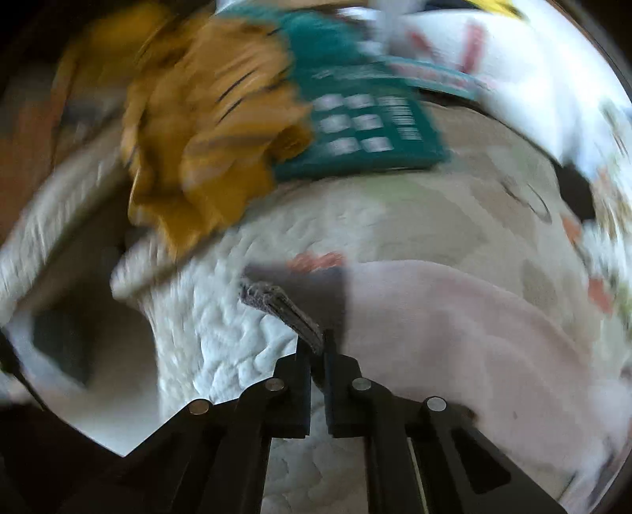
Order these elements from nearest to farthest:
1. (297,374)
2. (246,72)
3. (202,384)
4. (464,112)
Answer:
(297,374), (202,384), (246,72), (464,112)

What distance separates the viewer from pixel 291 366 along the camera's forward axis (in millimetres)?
93

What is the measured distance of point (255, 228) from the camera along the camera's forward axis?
200mm

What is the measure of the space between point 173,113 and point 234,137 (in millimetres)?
85

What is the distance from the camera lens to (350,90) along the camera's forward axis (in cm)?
24.6

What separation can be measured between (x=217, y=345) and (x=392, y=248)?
15.2 centimetres

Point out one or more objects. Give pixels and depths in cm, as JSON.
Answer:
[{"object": "pale pink garment", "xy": [454, 316], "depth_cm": 13.1}, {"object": "dark grey cuff", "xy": [284, 307], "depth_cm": 11.1}]

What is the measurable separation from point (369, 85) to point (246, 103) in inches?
7.69

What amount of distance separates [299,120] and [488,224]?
23.3cm

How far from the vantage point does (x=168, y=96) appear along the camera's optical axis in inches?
6.54

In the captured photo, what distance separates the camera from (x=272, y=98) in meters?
0.17

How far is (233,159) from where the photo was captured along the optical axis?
17.1 centimetres

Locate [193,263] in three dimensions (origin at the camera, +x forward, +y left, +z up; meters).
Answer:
(0.182, 0.097, 0.007)

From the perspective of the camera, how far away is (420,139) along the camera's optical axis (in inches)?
9.74

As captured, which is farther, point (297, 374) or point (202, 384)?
point (202, 384)

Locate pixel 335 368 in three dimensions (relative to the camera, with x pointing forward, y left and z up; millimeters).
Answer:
(90, -9, -38)

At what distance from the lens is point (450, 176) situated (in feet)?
0.91
